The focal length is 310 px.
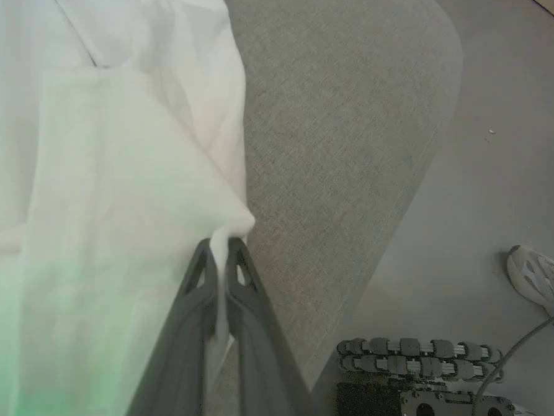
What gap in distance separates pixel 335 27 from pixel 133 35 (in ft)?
0.511

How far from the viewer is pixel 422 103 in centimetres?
24.8

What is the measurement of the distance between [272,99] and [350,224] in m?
0.087

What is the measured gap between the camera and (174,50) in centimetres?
15.7

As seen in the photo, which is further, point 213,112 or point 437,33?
point 437,33

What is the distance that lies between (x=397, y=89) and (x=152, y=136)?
19.1 centimetres

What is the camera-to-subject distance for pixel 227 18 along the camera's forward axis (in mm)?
179

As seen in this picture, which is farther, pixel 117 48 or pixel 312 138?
pixel 312 138

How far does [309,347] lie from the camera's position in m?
0.151

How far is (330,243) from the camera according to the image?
17.5 centimetres

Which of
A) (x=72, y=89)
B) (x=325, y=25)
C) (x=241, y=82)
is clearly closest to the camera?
(x=72, y=89)

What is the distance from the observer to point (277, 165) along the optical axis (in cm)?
17.1

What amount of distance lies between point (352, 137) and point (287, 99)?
1.95 inches

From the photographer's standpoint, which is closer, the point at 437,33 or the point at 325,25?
the point at 325,25

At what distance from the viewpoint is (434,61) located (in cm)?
28.1

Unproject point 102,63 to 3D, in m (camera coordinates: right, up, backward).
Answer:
(-0.086, 0.073, -0.139)

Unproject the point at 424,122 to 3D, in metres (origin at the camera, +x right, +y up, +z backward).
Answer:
(0.108, 0.064, -0.240)

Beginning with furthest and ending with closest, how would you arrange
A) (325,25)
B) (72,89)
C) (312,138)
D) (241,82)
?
(325,25) → (312,138) → (241,82) → (72,89)

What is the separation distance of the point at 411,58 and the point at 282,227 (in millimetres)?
202

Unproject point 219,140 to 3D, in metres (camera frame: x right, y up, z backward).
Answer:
(-0.028, 0.033, -0.148)

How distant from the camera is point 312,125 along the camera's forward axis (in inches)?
7.57

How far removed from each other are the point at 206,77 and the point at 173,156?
5.9 centimetres

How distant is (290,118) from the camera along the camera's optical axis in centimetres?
18.5
